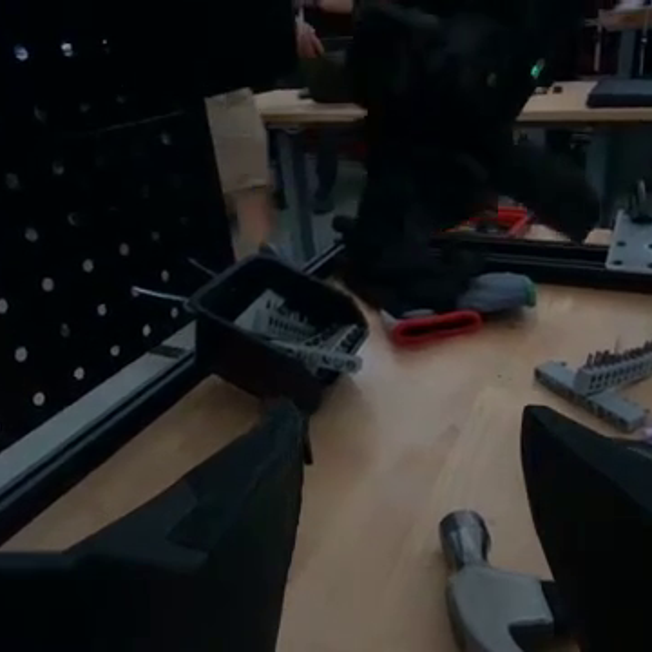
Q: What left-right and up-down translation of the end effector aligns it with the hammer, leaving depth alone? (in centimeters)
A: 5.2 centimetres to the right and 14.5 centimetres down.
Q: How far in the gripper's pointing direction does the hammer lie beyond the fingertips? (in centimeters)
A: Approximately 9.4 centimetres.
